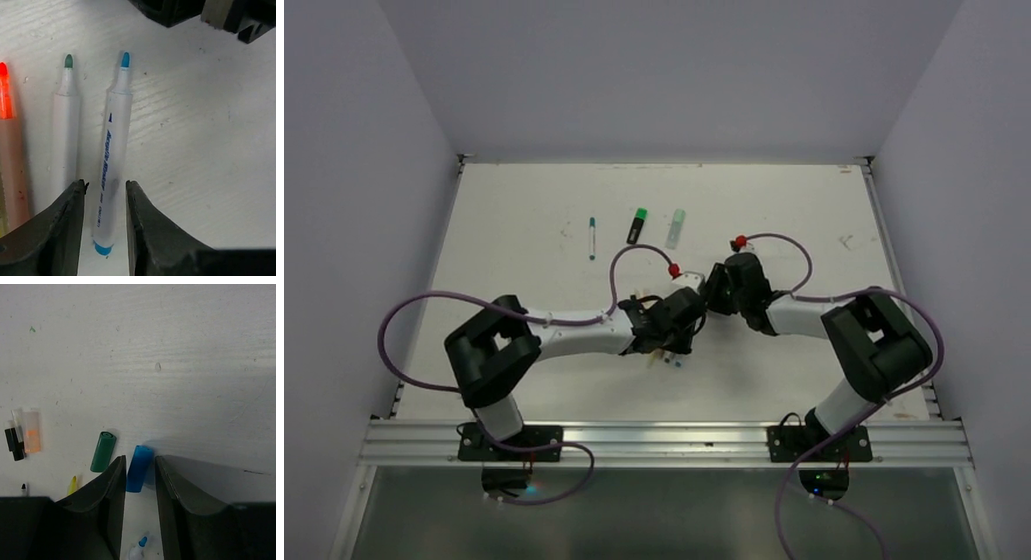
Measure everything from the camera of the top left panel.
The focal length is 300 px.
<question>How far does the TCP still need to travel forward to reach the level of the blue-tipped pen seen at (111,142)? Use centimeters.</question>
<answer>2.6 centimeters</answer>
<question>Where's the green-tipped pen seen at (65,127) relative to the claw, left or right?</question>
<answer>left</answer>
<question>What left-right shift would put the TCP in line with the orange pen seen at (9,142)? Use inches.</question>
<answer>1.9 inches to the left</answer>
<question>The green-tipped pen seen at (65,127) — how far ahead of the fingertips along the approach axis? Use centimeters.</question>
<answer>2.8 centimeters</answer>
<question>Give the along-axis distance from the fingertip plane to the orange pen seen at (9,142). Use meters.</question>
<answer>0.016 meters</answer>
